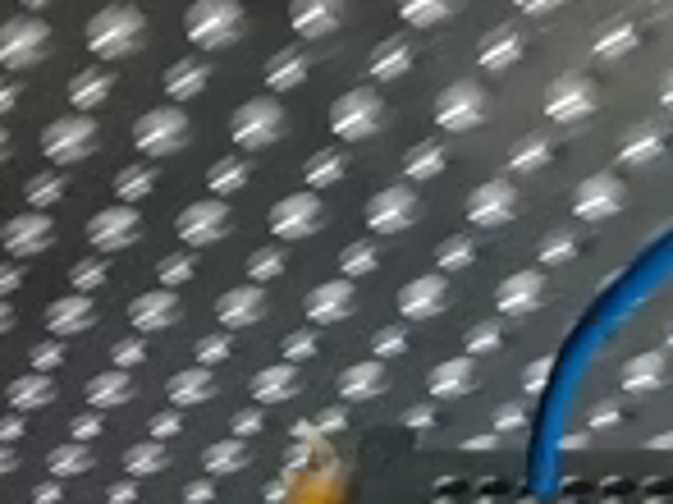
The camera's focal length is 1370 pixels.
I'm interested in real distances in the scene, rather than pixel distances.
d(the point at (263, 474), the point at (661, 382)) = 9.7 cm
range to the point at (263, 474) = 30.9 cm
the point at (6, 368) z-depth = 31.7 cm
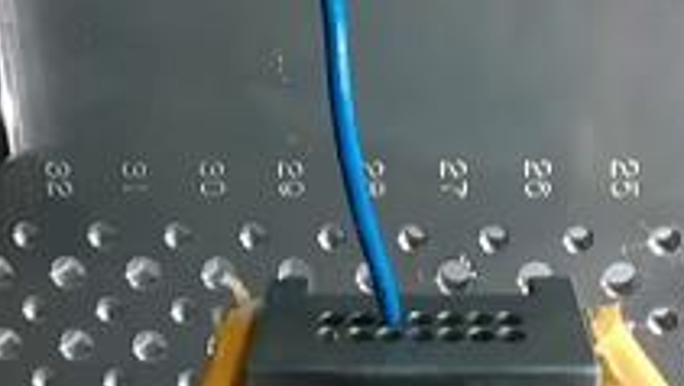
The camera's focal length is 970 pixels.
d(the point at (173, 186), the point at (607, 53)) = 11.0 cm
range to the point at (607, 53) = 21.9 cm
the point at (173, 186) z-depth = 24.7 cm
